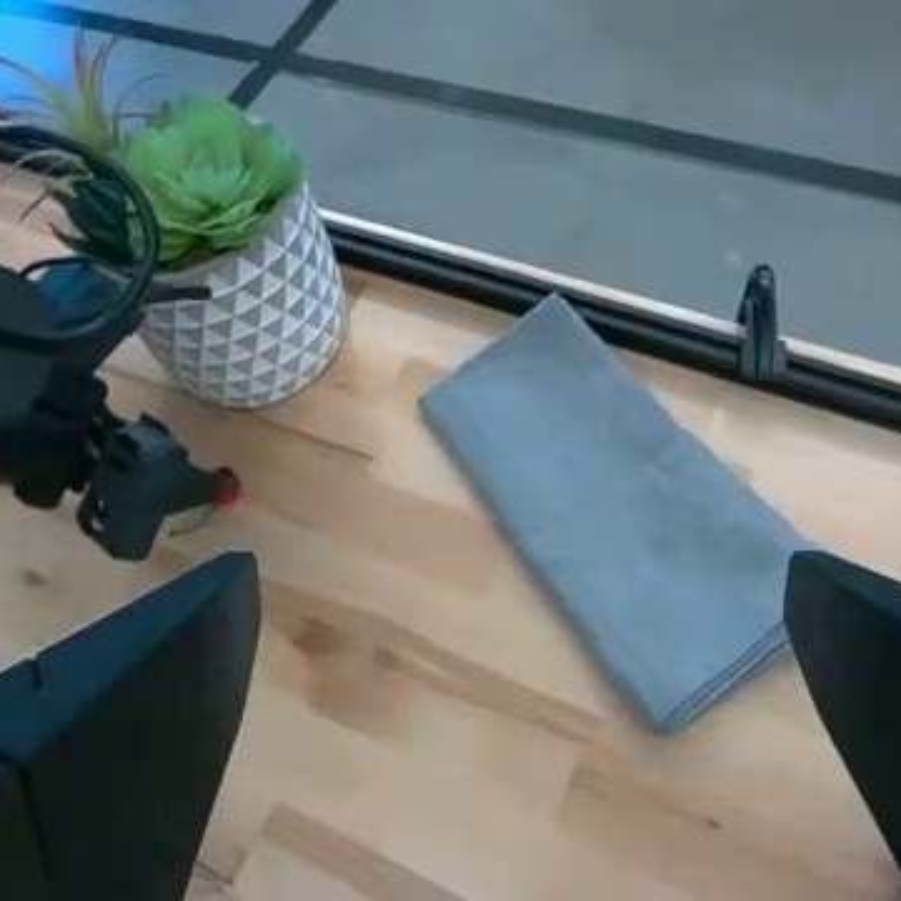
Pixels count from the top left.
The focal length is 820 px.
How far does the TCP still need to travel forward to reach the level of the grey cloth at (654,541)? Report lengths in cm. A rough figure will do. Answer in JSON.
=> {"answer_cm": 30}
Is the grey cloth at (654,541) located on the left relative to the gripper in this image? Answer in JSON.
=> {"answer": false}
